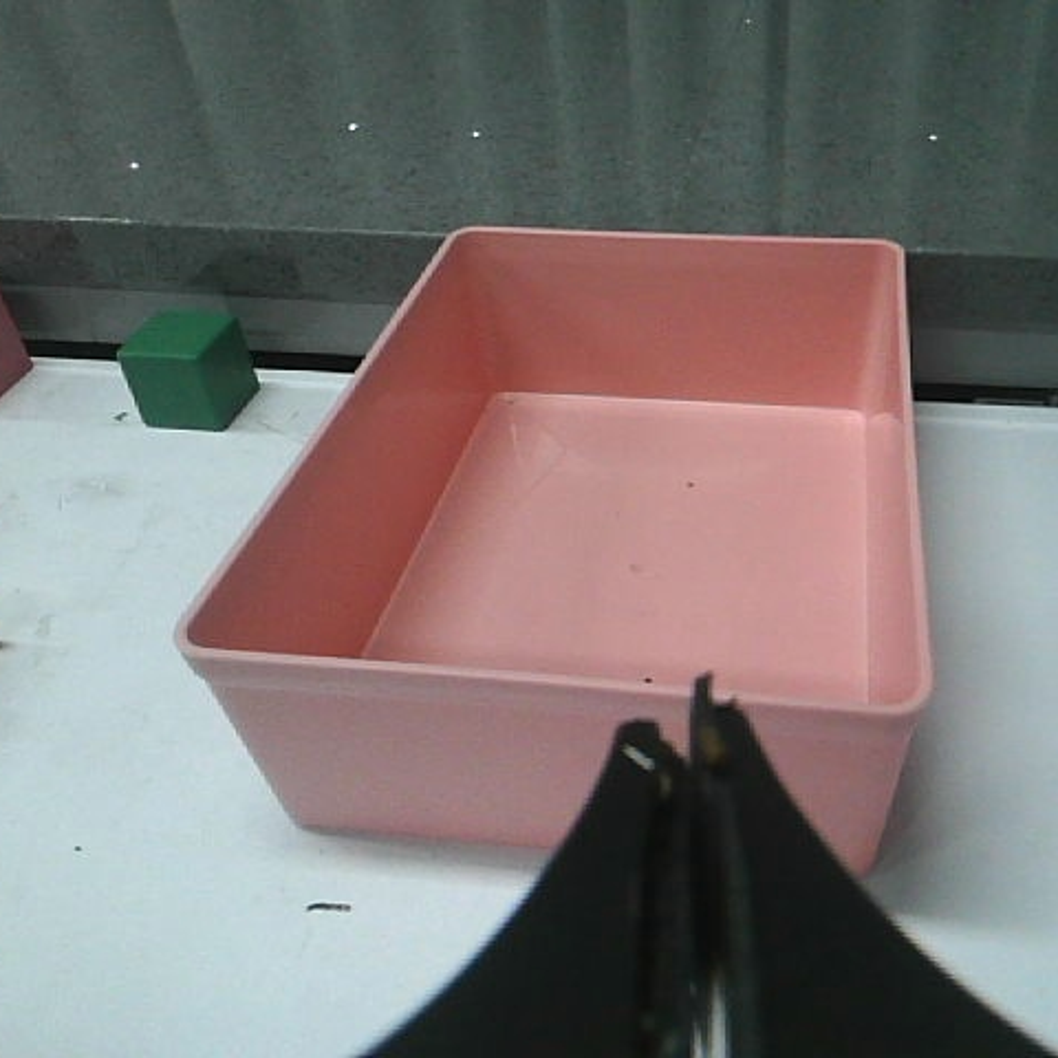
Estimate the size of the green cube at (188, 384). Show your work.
Real span ≈ 6.7 cm
Edge pixels: (188, 311), (188, 428)
Span in the image = 428 - 311 = 117 px
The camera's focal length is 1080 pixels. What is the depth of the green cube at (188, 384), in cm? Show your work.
Distance from the camera = focal length × real span / span in the image = 1080 × 6.7 / 117 = 61.8 cm
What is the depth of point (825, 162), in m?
0.66
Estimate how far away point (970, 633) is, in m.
0.48
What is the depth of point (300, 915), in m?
0.39
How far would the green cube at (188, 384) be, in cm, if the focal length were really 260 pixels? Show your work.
Distance from the camera = focal length × real span / span in the image = 260 × 6.7 / 117 = 14.9 cm
